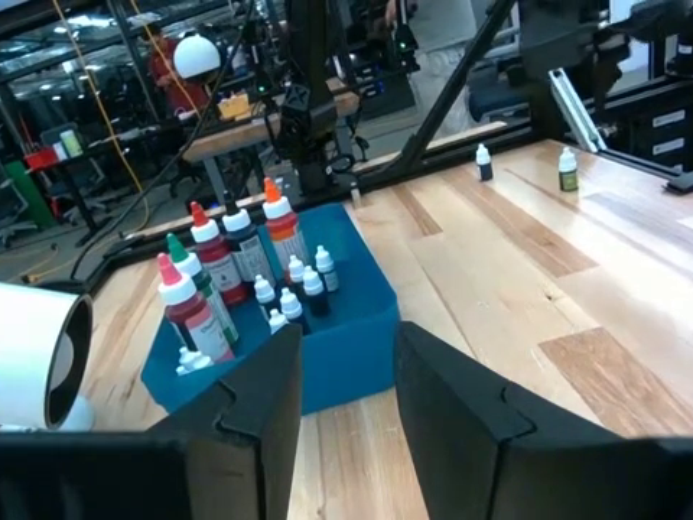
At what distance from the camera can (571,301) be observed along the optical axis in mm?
382

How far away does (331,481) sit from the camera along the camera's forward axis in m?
0.285

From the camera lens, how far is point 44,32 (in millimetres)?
3331

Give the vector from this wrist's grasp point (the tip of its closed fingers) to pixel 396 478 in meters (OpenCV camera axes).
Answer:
(0.028, 0.109, 0.167)

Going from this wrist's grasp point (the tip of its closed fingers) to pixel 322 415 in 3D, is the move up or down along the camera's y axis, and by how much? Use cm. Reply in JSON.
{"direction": "down", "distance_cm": 9.2}

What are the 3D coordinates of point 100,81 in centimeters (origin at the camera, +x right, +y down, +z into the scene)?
(-189.2, -137.1, 343.7)

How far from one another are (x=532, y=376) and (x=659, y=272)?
0.507 ft

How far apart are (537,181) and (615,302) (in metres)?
0.279

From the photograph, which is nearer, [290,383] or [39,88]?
[290,383]

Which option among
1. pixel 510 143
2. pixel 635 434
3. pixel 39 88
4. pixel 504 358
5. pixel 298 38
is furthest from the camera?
pixel 39 88

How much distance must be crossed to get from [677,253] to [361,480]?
320 millimetres

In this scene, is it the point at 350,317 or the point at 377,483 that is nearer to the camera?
the point at 377,483

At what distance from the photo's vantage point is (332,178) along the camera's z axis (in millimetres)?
751

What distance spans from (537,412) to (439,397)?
0.016 m

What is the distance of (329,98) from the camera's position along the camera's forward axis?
68.3 centimetres

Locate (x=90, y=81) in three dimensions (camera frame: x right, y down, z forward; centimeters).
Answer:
(-194.1, -135.2, 338.2)

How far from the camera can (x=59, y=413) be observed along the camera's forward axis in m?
0.343

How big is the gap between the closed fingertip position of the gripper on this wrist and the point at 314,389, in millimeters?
230

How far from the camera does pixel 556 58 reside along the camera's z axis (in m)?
0.462

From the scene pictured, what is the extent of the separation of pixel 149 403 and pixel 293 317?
0.494ft

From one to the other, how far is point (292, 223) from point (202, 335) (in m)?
0.156

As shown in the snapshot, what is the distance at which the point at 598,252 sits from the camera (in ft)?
1.426

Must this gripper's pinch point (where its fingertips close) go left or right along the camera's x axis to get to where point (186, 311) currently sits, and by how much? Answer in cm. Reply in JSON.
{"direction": "left", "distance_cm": 12.8}

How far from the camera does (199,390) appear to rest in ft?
1.016

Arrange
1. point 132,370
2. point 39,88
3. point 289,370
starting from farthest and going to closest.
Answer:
point 39,88
point 132,370
point 289,370

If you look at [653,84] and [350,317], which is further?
[653,84]

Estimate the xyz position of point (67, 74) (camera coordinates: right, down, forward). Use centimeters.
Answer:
(-216.0, -143.6, 343.4)
